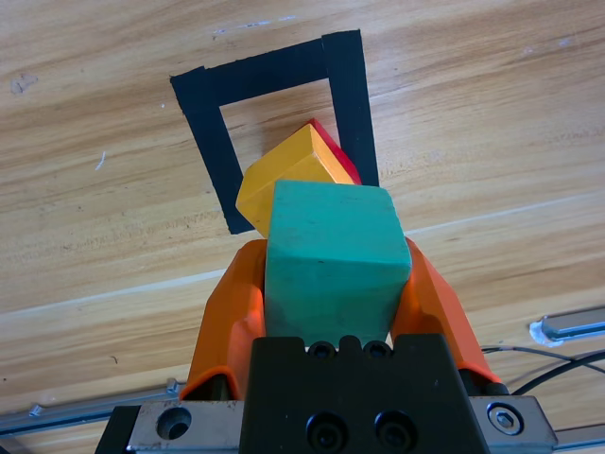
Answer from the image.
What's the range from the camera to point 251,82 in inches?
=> Approximately 7.9 inches.
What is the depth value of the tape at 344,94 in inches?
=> About 8.1 inches from the camera.
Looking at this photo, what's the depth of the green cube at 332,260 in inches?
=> Somewhere near 4.2 inches.
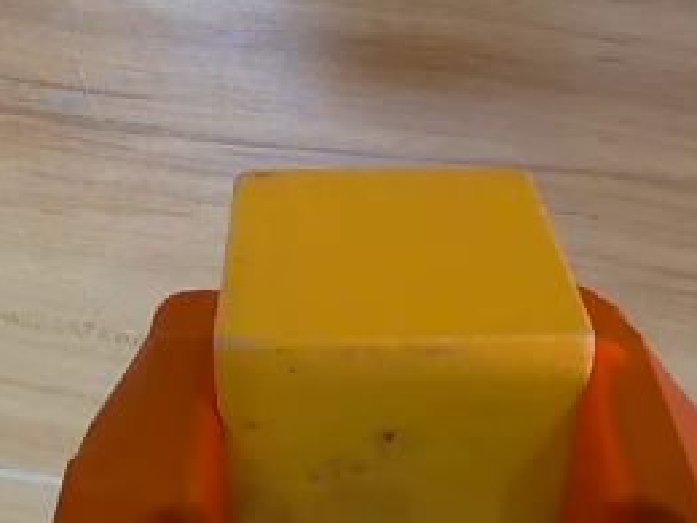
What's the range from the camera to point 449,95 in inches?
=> Approximately 8.4 inches.
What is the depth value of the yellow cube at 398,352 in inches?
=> About 4.6 inches from the camera.
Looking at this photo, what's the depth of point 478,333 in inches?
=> Somewhere near 4.7 inches.
